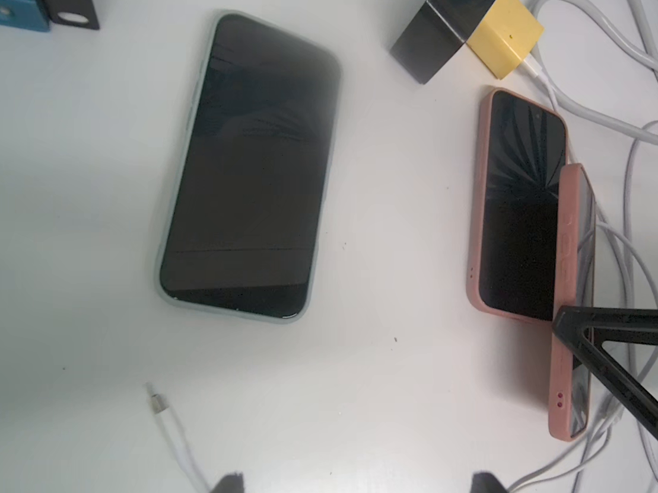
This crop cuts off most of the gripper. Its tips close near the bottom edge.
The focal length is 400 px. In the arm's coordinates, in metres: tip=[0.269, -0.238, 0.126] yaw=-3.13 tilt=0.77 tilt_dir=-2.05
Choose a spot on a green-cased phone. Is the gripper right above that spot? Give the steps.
Green-cased phone: pixel (250, 169)
Spot straight below the gripper: (259, 415)
Gap right in the image ≈ -0.012 m
Gap up in the image ≈ 0.112 m
Image right, in the arm's axes = (cos(yaw), sin(yaw)) = (cos(-3.13), sin(-3.13)) = (-1.000, -0.012)
Image up, in the arm's axes = (-sin(yaw), cos(yaw)) = (0.012, -1.000)
Move = gap right × image right + gap up × image up = -0.012 × (-1.000, -0.012) + 0.112 × (0.012, -1.000) = (0.013, -0.112) m
Goal = tip + move = (0.269, -0.238) + (0.013, -0.112) = (0.282, -0.350) m
Distance to move = √(0.013² + (-0.112)²) = 0.113 m
Lined up (within 0.02 m)? 0.113 ≥ 0.02, so no
